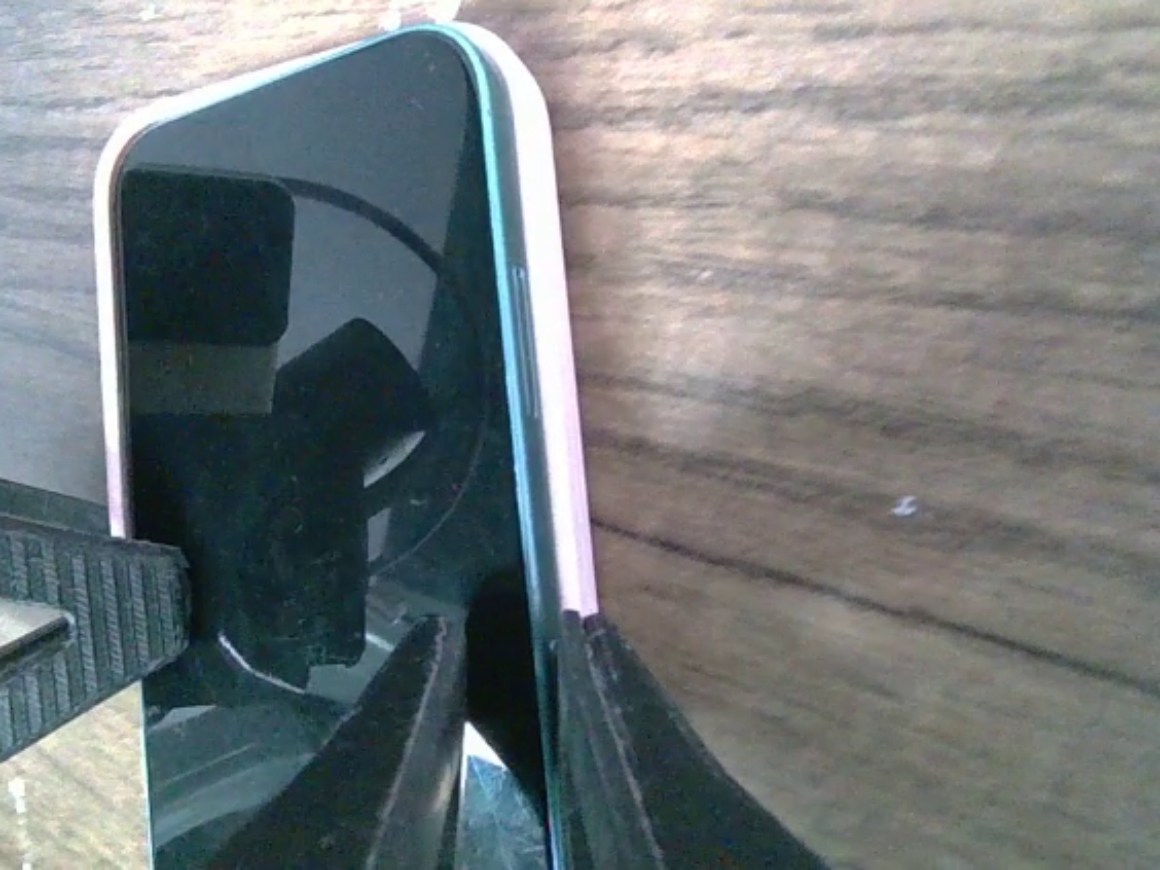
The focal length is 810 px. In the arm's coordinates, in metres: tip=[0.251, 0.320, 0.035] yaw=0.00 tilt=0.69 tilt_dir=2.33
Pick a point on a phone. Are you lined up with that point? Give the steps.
Phone: at (340, 365)
Going straight down, the gripper lands at: (511, 666)
Error right in the image: about -0.025 m
Error up in the image: about 0.037 m
Image right, in the arm's axes = (cos(yaw), sin(yaw)) = (cos(0.00), sin(0.00)) = (1.000, 0.000)
Image up, in the arm's axes = (-sin(yaw), cos(yaw)) = (0.000, 1.000)
Move = error right * image right + error up * image up = -0.025 * (1.000, 0.000) + 0.037 * (0.000, 1.000) = (-0.025, 0.037) m
Target = tip + move = (0.251, 0.320) + (-0.025, 0.037) = (0.226, 0.357) m
Length of the move = sqrt((-0.025)^2 + 0.037^2) = 0.045 m
Lined up (within 0.02 m)? 0.045 >= 0.02, so no
